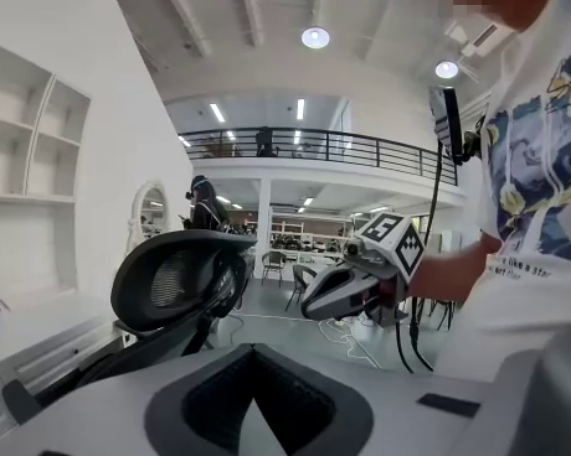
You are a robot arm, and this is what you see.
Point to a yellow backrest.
I don't see a yellow backrest.

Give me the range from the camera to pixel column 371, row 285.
Approximately 0.22 meters.

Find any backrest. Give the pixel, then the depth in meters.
column 174, row 283, 0.24 meters

